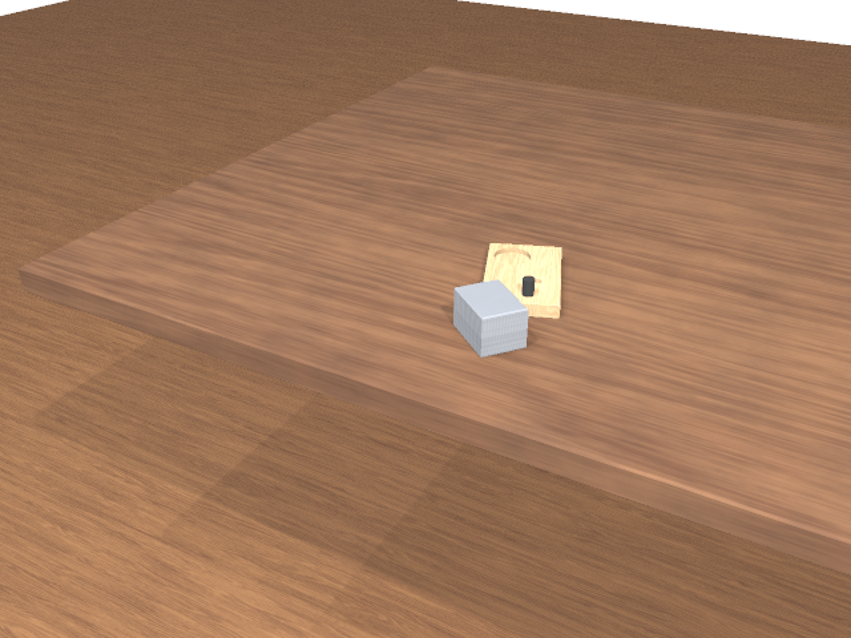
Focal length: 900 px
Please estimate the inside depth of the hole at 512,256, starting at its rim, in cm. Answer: about 0.5 centimetres
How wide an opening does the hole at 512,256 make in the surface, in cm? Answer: about 3.8 centimetres
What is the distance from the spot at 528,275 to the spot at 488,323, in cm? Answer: about 10.4 centimetres
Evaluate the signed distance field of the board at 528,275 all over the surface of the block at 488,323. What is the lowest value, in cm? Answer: about 0.6 centimetres
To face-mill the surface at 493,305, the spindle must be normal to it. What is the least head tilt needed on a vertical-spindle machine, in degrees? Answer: about 0 deg
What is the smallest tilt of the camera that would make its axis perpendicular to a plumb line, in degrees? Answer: about 31 deg
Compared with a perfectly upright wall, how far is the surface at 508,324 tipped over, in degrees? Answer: about 0 deg
